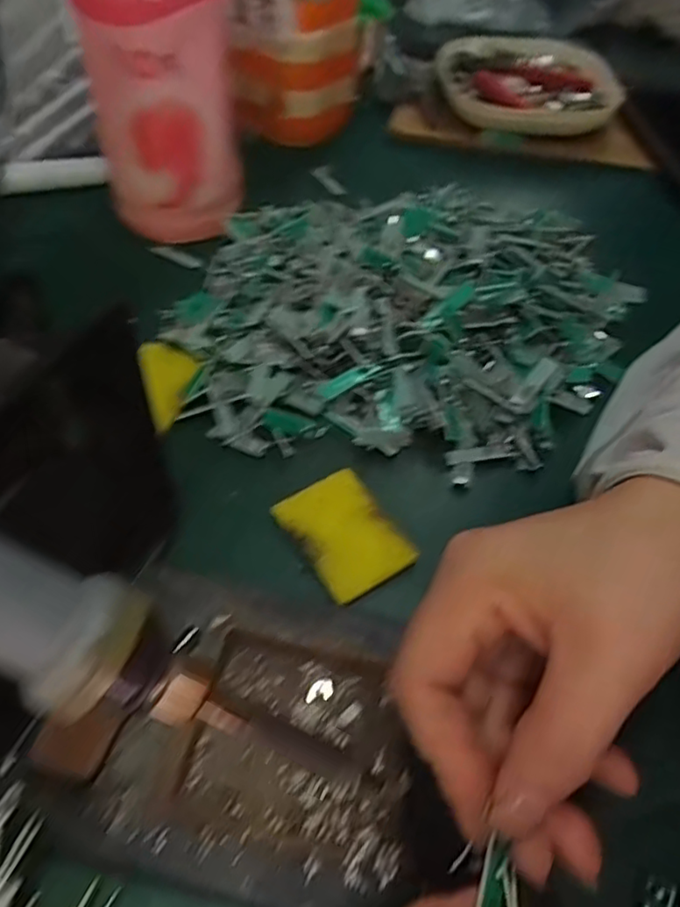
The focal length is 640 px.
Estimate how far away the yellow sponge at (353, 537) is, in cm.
28.4
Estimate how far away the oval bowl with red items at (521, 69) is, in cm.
53.7
